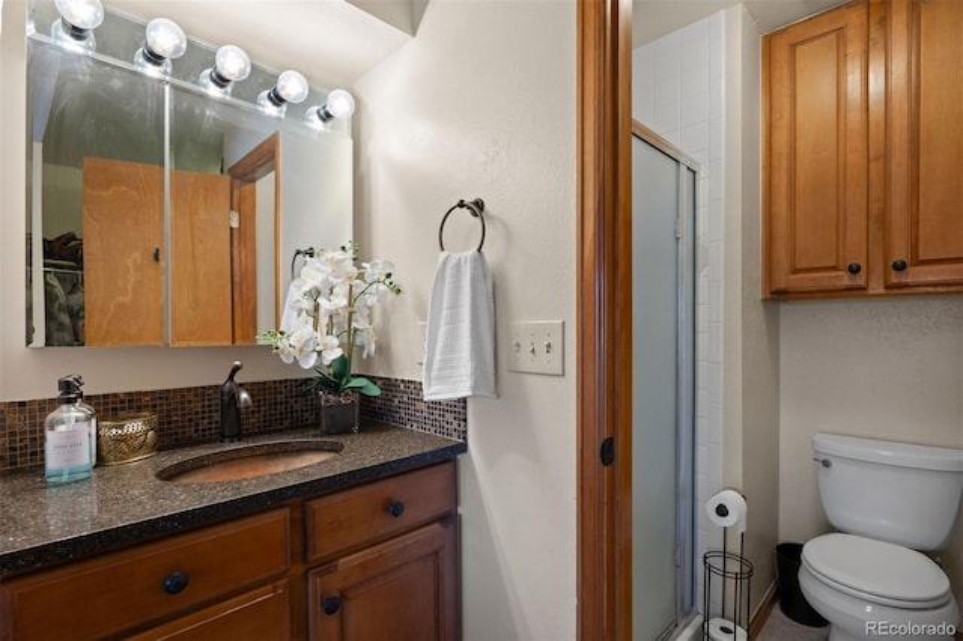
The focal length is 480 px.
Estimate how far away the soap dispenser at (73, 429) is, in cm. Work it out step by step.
Edges: (70, 375), (70, 482)
Actual size ≈ 22.5 cm
Size in the image = 482 - 375 = 107 px
Distance = focal length × actual size / size in the image = 480 × 22.5 / 107 = 100.9 cm
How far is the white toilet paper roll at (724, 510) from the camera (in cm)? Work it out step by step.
Edges: (726, 488), (726, 529)
Actual size ≈ 14.6 cm
Size in the image = 529 - 488 = 41 px
Distance = focal length × actual size / size in the image = 480 × 14.6 / 41 = 170.9 cm
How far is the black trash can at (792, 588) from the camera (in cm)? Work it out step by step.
Edges: (781, 543), (809, 627)
Actual size ≈ 36.7 cm
Size in the image = √((809 - 781)² + (627 - 543)²) = 89 px
Distance = focal length × actual size / size in the image = 480 × 36.7 / 89 = 197.9 cm
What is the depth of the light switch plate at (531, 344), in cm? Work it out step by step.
Edges: (506, 348), (564, 348)
Actual size ≈ 14.0 cm
Size in the image = 564 - 506 = 58 px
Distance = focal length × actual size / size in the image = 480 × 14.0 / 58 = 115.9 cm
